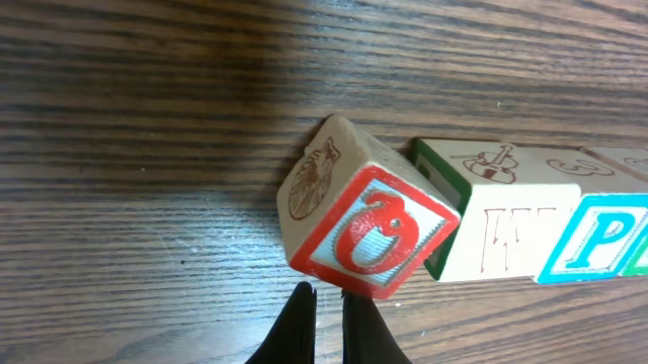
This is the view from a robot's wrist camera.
> How far away does the whitish cube at column 495, row 228 sit from the point where this was shot? No need to be exact.
The camera is 3 inches from the whitish cube at column 495, row 228.
> Estimate how far from the lens the surface at column 244, row 128 is. No need to be exact.
The camera is 3 inches from the surface at column 244, row 128.
> The surface at column 79, row 224 and the surface at column 444, row 273: distance? No need to be exact.
Roughly 4 inches.
> what is distance of the surface at column 18, row 55 to the camera
No need to be exact.
The surface at column 18, row 55 sits about 3 inches away.
> What depth does the camera see the surface at column 281, row 195 at? No need to be exact.
Roughly 4 inches from the viewpoint.
> depth of the surface at column 444, row 273
No need to be exact.
Approximately 3 inches.
> What is the depth value of the surface at column 119, row 215? No need to be exact.
Roughly 4 inches.
